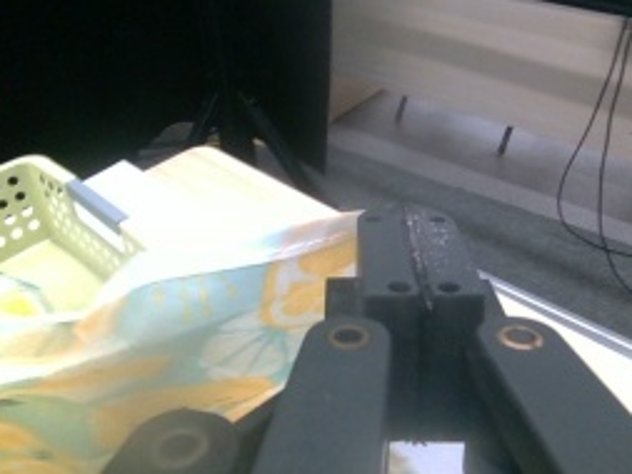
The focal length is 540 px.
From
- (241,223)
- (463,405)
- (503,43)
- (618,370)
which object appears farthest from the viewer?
(503,43)

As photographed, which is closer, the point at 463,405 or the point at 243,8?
the point at 463,405

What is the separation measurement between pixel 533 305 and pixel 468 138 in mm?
1535

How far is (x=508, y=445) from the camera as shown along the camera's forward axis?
59 millimetres

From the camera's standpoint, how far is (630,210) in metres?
1.489

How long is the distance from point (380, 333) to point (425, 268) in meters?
0.020

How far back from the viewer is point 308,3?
1.223 metres

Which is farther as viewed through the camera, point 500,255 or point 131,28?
point 500,255

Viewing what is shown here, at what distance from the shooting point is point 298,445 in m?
0.054

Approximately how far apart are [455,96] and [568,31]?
36.7cm

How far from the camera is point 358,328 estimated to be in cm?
7.2

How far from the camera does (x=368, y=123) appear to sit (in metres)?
2.018

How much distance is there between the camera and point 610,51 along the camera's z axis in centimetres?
116.6

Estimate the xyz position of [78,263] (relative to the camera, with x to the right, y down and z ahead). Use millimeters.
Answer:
(-204, 22, 484)

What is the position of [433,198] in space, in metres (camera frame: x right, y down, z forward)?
(0.364, -0.120, 1.651)

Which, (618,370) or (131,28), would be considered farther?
(131,28)

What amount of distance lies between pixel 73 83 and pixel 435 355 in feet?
4.083

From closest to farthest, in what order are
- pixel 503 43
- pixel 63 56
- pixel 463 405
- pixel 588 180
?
pixel 463 405 < pixel 63 56 < pixel 503 43 < pixel 588 180

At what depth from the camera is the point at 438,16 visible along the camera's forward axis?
142.3 cm

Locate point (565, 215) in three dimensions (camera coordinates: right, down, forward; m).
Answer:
(0.723, -0.061, 1.522)

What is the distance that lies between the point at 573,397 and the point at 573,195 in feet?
5.518

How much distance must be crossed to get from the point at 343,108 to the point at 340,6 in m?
0.480

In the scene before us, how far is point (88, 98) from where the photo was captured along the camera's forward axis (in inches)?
47.29
